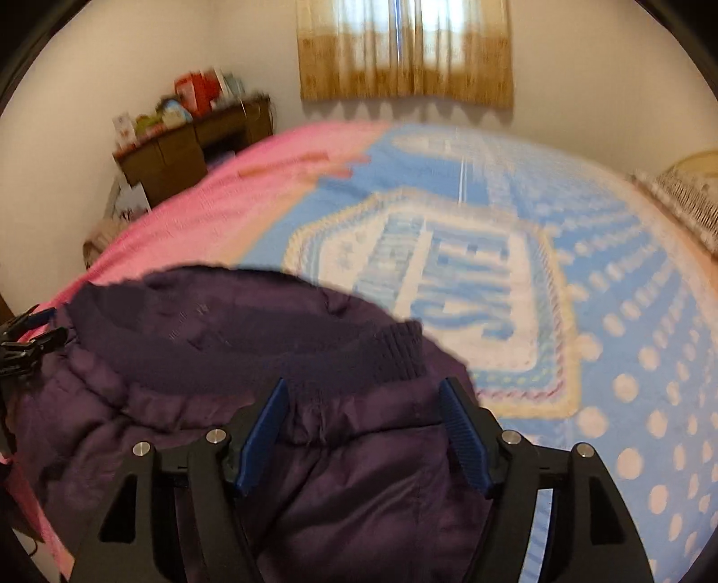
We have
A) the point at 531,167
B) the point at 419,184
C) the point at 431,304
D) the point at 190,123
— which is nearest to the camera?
the point at 431,304

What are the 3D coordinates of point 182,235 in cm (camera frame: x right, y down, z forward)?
(-29.2, -11.2, 36.9)

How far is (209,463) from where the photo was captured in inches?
2.23

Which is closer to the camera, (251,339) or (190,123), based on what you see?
(251,339)

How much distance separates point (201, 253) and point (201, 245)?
0.03 metres

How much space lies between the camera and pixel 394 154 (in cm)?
58.5

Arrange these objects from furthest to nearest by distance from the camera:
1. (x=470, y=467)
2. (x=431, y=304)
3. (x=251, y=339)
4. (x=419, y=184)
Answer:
(x=419, y=184) → (x=431, y=304) → (x=251, y=339) → (x=470, y=467)

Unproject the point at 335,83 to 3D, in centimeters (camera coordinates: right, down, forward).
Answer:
(-18.1, -152.5, 143.7)

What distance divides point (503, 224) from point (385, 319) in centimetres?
25.5

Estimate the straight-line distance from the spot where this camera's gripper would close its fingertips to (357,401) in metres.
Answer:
0.02

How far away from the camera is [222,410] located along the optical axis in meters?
0.15

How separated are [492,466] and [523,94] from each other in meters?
2.03

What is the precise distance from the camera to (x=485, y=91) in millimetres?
1200

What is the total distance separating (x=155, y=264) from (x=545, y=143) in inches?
83.07

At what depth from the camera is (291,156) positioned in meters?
0.61

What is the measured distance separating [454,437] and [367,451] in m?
0.05

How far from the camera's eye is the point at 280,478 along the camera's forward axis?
0.381ft

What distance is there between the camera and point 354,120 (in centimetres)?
168.4

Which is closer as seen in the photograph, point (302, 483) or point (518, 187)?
point (302, 483)

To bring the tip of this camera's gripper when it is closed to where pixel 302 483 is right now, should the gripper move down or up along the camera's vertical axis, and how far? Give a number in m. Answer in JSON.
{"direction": "down", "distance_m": 0.056}

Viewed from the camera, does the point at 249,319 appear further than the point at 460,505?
Yes

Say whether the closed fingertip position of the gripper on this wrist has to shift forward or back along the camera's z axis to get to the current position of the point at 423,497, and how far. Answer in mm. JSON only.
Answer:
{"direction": "back", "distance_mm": 20}

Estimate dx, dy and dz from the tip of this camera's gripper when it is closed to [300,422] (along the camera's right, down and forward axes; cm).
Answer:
(-3.4, 2.6, 0.5)

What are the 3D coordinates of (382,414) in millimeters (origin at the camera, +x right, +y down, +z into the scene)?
(11, 57, 135)

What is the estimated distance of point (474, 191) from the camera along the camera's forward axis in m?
0.42

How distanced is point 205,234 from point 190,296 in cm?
18.3

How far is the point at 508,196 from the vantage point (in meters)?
0.41
